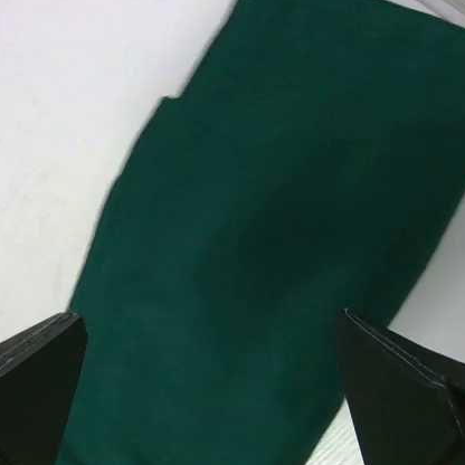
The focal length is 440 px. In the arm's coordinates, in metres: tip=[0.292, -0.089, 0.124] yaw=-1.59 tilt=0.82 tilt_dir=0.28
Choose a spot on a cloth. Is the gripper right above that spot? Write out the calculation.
Cloth: at (284, 196)
Going straight down, the gripper lands at: (247, 287)
Error right in the image: about 0.017 m
Error up in the image: about 0.045 m
Image right, in the arm's axes = (cos(yaw), sin(yaw)) = (cos(-1.59), sin(-1.59)) = (-0.019, -1.000)
Image up, in the arm's axes = (-sin(yaw), cos(yaw)) = (1.000, -0.019)
Move = error right * image right + error up * image up = 0.017 * (-0.019, -1.000) + 0.045 * (1.000, -0.019) = (0.045, -0.018) m
Target = tip + move = (0.292, -0.089) + (0.045, -0.018) = (0.337, -0.107) m
Distance to move = sqrt(0.045^2 + (-0.018)^2) = 0.048 m
Lined up (within 0.02 m)? 0.048 >= 0.02, so no
